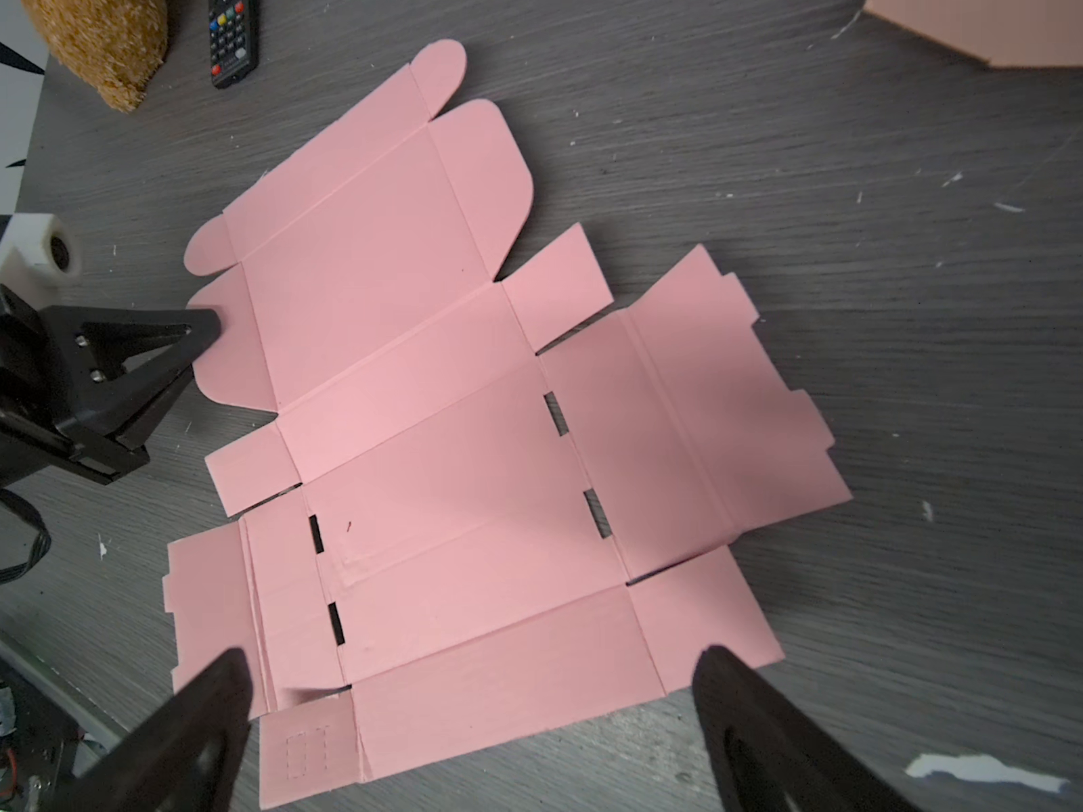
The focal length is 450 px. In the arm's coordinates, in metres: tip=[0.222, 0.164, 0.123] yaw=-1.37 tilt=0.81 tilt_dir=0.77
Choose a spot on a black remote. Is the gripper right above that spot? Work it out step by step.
Black remote: at (237, 49)
Spot straight below the gripper: (600, 586)
Offset right in the picture ≈ -0.248 m
Offset up in the picture ≈ 0.352 m
Picture right, in the arm's axes = (cos(yaw), sin(yaw)) = (cos(-1.37), sin(-1.37)) = (0.199, -0.980)
Picture up, in the arm's axes = (-sin(yaw), cos(yaw)) = (0.980, 0.199)
Move = offset right × picture right + offset up × picture up = -0.248 × (0.199, -0.980) + 0.352 × (0.980, 0.199) = (0.296, 0.313) m
Target = tip + move = (0.222, 0.164) + (0.296, 0.313) = (0.518, 0.477) m
Distance to move = √(0.296² + 0.313²) = 0.431 m
Lined up (within 0.02 m)? 0.431 ≥ 0.02, so no
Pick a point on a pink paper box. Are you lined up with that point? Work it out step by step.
Pink paper box: at (440, 618)
Spot straight below the gripper: (600, 586)
Offset right in the picture ≈ -0.074 m
Offset up in the picture ≈ -0.019 m
Picture right, in the arm's axes = (cos(yaw), sin(yaw)) = (cos(-1.37), sin(-1.37)) = (0.199, -0.980)
Picture up, in the arm's axes = (-sin(yaw), cos(yaw)) = (0.980, 0.199)
Move = offset right × picture right + offset up × picture up = -0.074 × (0.199, -0.980) + (-0.019) × (0.980, 0.199) = (-0.033, 0.069) m
Target = tip + move = (0.222, 0.164) + (-0.033, 0.069) = (0.189, 0.233) m
Distance to move = √((-0.033)² + 0.069²) = 0.076 m
Lined up (within 0.02 m)? 0.076 ≥ 0.02, so no
